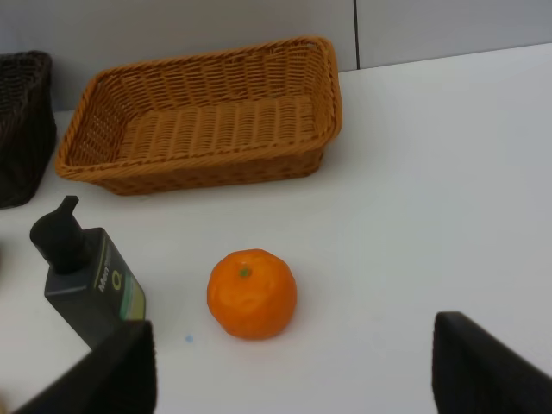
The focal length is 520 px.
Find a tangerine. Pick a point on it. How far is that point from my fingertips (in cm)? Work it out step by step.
Where the fingertips would meet: pixel (295, 344), depth: about 12.0 cm
Tangerine: pixel (252, 292), depth: about 39.0 cm
Ahead = object depth - fingertip depth = 39.0 - 12.0 = 27.0 cm
Right of the fingertips: about -2.2 cm
Down from the fingertips: about 3.1 cm
Total distance = sqrt(ahead^2 + right^2 + down^2) = sqrt(27.0^2 + (-2.2)^2 + 3.1^2) = 27.3 cm
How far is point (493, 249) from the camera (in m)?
0.449
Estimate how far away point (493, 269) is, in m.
0.436
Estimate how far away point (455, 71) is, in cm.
62.2
